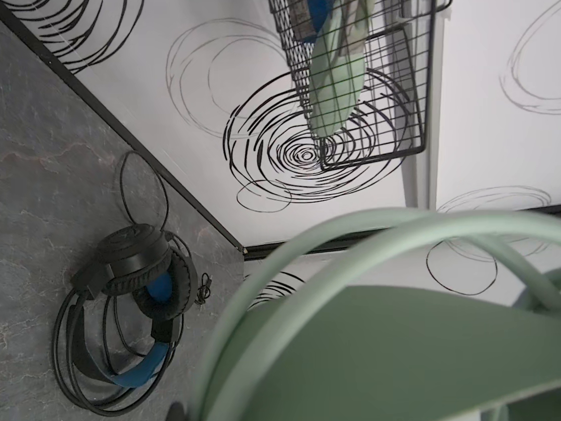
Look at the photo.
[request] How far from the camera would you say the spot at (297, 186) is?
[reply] That's 712 mm.
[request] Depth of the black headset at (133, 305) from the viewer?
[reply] Looks like 453 mm.
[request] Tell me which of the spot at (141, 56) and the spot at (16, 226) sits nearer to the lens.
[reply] That would be the spot at (16, 226).
